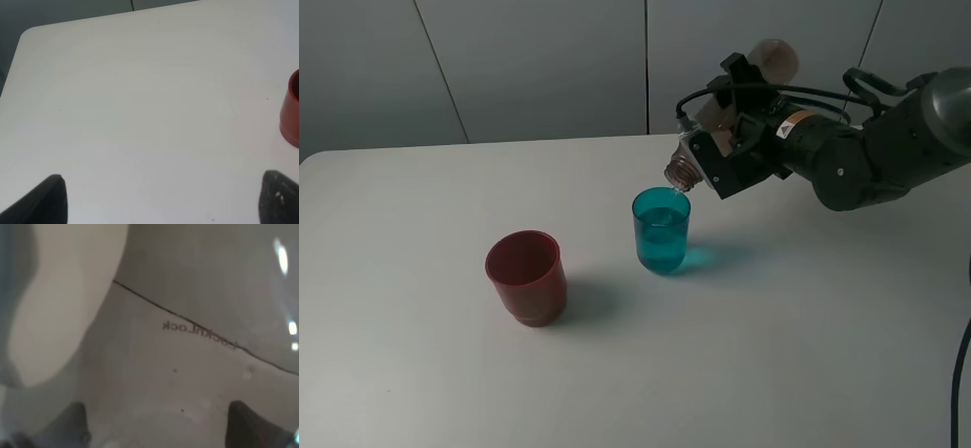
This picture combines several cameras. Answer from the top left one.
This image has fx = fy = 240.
> What is the distance between the camera and the red cup at <296, 110>?
[A] 4 in [B] 2 in [C] 12 in [D] 7 in
[C] 12 in
> please estimate depth for the spot at <71, 79>
[A] 32 in [B] 50 in [C] 78 in [D] 21 in
[D] 21 in
> Depth of the spot at <92, 64> from the viewer?
[A] 42 in [B] 22 in
[B] 22 in
> Is the spot at <101, 184> less than 30 in away from where the picture was taken?
[A] No [B] Yes
[B] Yes
> In this image, which is closer: the spot at <219, 123> or the spot at <12, 9>?
[A] the spot at <219, 123> [B] the spot at <12, 9>
[A] the spot at <219, 123>
> Under 38 in from the camera, the spot at <53, 142>?
[A] No [B] Yes
[B] Yes
